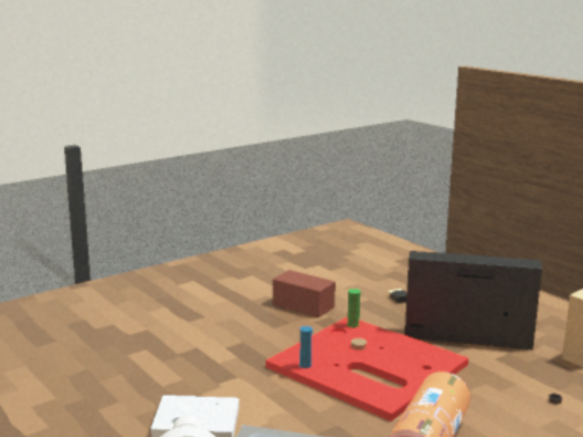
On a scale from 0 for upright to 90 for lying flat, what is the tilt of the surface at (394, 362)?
90 deg

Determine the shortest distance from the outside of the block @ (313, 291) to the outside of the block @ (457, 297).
11.2 cm

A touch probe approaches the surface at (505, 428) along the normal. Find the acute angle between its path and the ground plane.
90 deg

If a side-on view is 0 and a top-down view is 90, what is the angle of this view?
18 deg

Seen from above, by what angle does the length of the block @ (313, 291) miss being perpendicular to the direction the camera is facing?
33 deg

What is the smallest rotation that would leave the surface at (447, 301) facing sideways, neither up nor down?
0 deg

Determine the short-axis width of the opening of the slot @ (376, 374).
2.7 cm

